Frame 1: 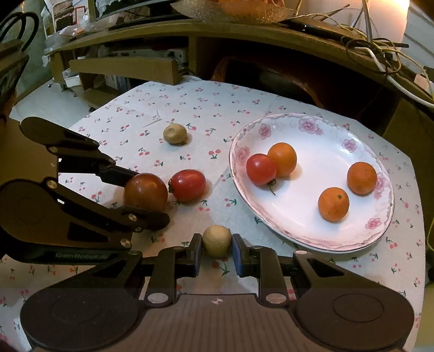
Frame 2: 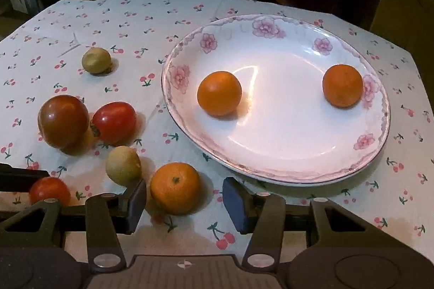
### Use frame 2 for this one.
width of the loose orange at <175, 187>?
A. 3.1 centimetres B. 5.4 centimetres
A. 3.1 centimetres

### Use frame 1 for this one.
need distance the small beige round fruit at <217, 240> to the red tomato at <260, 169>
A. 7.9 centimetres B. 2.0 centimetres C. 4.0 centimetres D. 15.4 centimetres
A. 7.9 centimetres

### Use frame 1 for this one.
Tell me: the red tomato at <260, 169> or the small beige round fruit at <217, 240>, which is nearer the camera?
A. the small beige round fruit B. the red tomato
A. the small beige round fruit

